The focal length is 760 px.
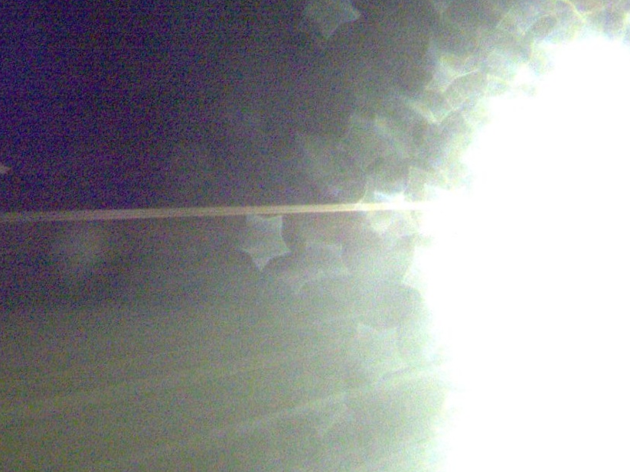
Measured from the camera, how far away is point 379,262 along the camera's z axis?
1313 cm

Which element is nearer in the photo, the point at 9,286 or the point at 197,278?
the point at 9,286

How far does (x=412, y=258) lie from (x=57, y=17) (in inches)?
873

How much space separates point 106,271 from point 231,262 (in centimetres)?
237

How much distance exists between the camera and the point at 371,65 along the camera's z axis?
4497 centimetres

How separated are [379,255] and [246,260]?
2.57 m

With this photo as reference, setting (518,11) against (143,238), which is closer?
(143,238)

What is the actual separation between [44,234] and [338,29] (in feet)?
91.4

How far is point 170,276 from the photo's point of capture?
423 inches

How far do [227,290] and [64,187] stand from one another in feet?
75.6

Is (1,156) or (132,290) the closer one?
(132,290)

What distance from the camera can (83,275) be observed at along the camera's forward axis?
417 inches

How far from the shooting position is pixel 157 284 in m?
9.83

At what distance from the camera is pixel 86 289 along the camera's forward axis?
30.8 ft

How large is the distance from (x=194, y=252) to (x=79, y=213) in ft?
30.6

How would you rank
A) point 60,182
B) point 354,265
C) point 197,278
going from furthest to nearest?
point 60,182 → point 354,265 → point 197,278

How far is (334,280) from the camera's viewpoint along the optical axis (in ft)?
35.5

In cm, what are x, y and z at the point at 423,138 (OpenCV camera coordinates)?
(669, -596, 4978)

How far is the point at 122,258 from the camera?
13.3 m

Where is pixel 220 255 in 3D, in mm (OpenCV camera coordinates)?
(-1769, 355, 14122)

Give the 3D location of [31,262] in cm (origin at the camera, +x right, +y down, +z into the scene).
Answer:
(-484, 46, 1251)

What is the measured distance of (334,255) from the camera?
46.3 feet

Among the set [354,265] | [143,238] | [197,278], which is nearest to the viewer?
[197,278]
